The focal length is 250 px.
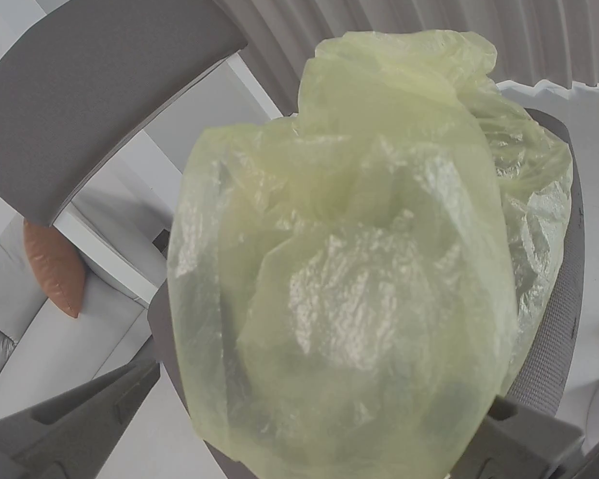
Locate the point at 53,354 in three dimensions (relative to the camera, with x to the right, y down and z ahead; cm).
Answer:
(-76.0, 37.1, 51.4)

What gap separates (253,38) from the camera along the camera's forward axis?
139.4 centimetres

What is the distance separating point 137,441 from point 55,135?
0.944m

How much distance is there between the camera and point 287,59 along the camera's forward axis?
56.59 inches

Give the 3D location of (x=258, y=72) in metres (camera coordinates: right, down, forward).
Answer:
(-0.271, -1.239, 1.619)

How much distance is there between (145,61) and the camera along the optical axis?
22.9 cm

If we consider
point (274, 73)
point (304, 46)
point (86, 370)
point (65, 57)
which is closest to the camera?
point (65, 57)

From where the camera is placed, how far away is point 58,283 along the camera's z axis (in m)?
0.515

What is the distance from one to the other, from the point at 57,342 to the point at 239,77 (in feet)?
2.948

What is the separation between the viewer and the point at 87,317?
58.7 centimetres

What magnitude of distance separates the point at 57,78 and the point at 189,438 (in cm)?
85.1

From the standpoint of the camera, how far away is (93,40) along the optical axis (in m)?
0.184

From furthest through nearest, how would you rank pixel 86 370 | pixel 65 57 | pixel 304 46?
pixel 304 46, pixel 86 370, pixel 65 57

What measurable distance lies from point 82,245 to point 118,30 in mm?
291

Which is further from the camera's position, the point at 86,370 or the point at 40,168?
the point at 86,370

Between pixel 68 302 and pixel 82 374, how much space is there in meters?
0.266

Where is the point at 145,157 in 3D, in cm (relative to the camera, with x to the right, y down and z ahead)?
(-50.2, -27.3, 70.7)

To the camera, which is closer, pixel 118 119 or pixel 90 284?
pixel 118 119

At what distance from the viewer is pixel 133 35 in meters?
0.212

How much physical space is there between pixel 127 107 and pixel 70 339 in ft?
2.496

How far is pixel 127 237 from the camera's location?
0.674 m

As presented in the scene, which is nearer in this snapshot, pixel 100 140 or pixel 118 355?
pixel 100 140

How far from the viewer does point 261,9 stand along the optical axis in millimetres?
1174
